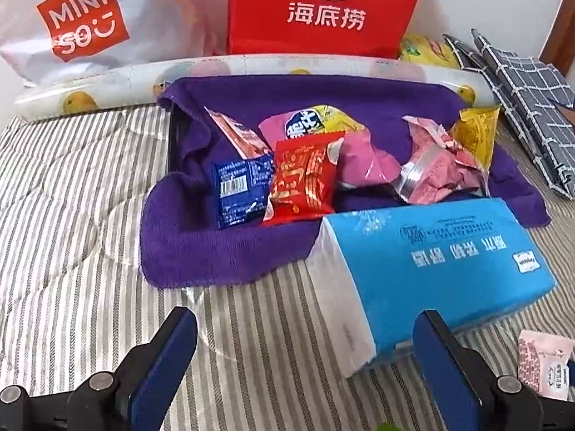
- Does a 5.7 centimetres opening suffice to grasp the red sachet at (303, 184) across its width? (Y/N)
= Y.
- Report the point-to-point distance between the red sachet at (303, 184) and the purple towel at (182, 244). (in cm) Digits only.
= 8.4
